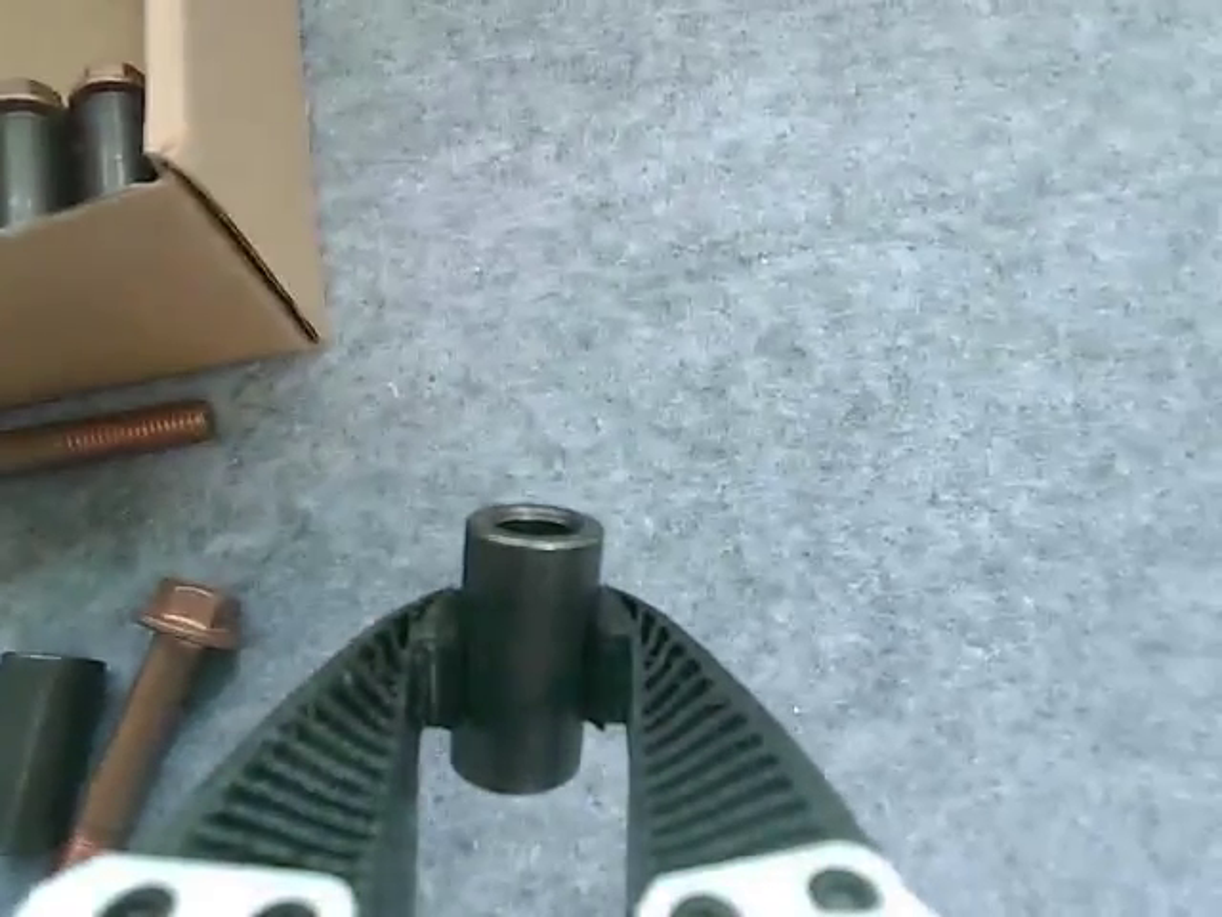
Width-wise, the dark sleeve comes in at 17 mm.
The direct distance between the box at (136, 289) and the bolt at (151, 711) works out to 78 mm.
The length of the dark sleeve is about 40 mm.
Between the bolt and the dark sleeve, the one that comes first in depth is the dark sleeve.
